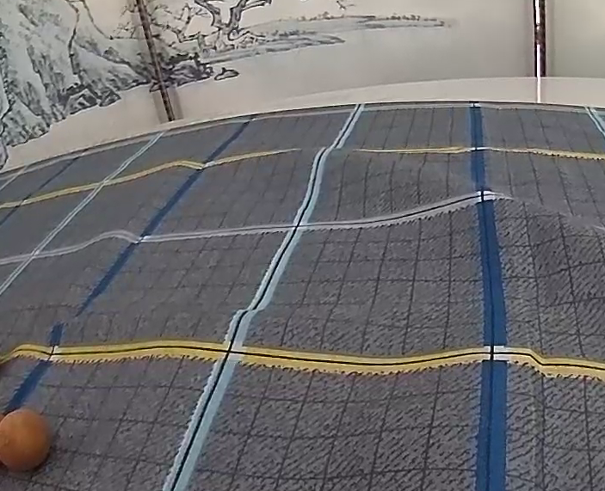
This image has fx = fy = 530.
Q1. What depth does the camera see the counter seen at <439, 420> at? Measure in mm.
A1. 163 mm

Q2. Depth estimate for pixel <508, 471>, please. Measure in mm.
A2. 139 mm

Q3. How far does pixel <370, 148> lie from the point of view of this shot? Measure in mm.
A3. 384 mm

